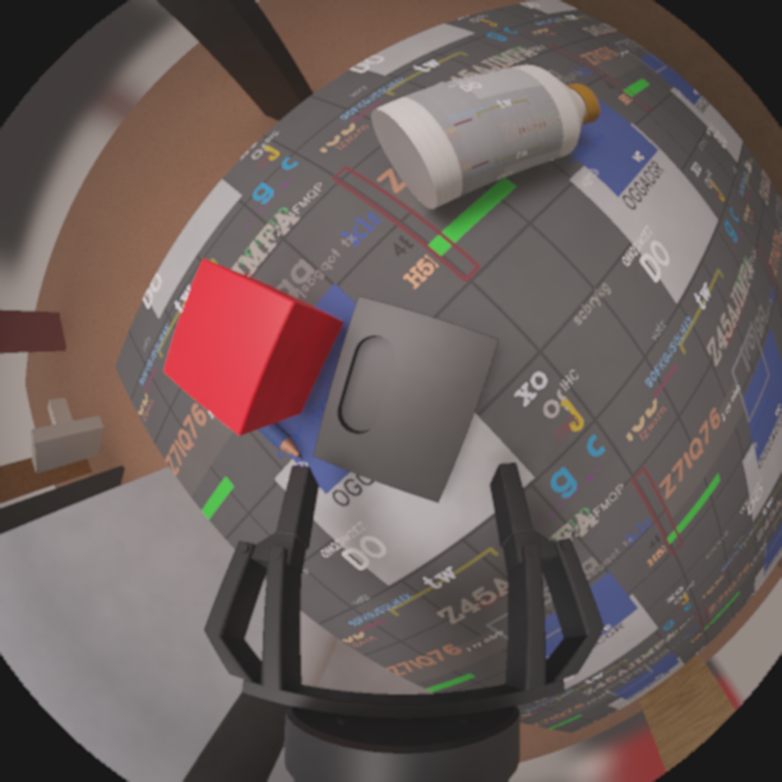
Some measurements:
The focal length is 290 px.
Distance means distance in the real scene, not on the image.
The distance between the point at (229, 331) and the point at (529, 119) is 17 centimeters.
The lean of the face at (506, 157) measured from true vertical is 16 deg.
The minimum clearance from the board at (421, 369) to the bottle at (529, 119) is 6 centimeters.
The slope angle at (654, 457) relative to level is 0 deg.
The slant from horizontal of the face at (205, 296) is 0 deg.
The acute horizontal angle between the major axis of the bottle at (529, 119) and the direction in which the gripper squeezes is 29 deg.
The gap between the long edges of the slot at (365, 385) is 2 centimeters.
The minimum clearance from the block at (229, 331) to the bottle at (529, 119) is 8 centimeters.
